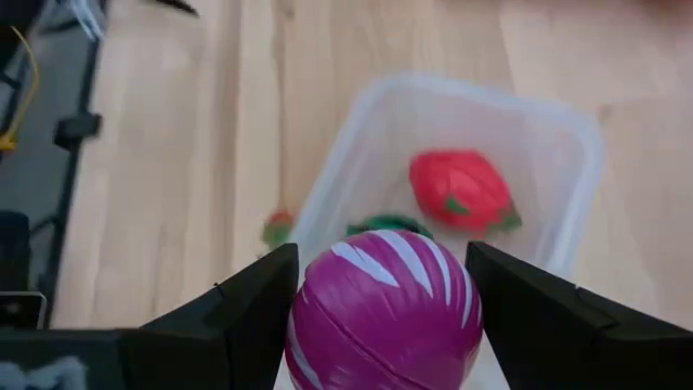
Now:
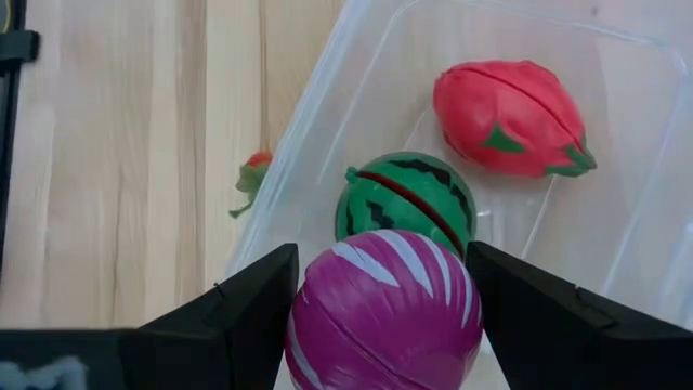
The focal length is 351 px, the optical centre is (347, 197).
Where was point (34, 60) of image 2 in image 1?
[95, 136]
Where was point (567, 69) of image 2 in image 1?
[507, 153]
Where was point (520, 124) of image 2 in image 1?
[466, 194]
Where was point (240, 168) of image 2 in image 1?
[263, 224]
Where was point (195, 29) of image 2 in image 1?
[229, 117]
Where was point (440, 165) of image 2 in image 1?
[413, 222]
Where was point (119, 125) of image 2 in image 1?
[164, 189]
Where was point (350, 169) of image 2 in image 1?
[349, 226]
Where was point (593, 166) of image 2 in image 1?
[520, 224]
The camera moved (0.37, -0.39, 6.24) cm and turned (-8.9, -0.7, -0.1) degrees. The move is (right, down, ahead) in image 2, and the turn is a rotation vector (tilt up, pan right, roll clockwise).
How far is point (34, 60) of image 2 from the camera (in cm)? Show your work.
Match in image 1: (95, 136)
Lens distortion: small
Without the rotation = (95, 136) rotated by (8.9, 0.7, 0.1) degrees = (92, 78)
Shift in x = 92 - 34 = 58 px
Pixels from centre = 92 - 347 = -255 px
Depth = (focal length · move right - pixels from centre · move ahead) / shift = (351 · 0.37 - (-255) · 6.24) / 58 = (129.87 - (-1591.2)) / 58 = 1721.07 / 58 = 29.7 cm
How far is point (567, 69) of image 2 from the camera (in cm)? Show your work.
Match in image 1: (507, 153)
Lens distortion: small
Without the rotation = (507, 153) rotated by (8.9, 0.7, 0.1) degrees = (518, 96)
Shift in x = 518 - 567 = -49 px
Pixels from centre = 518 - 347 = 171 px
Depth = (focal length · move right - pixels from centre · move ahead) / shift = (351 · 0.37 - 171 · 6.24) / (-49) = (129.87 - 1067.04) / (-49) = -937.17 / (-49) = 19.1 cm
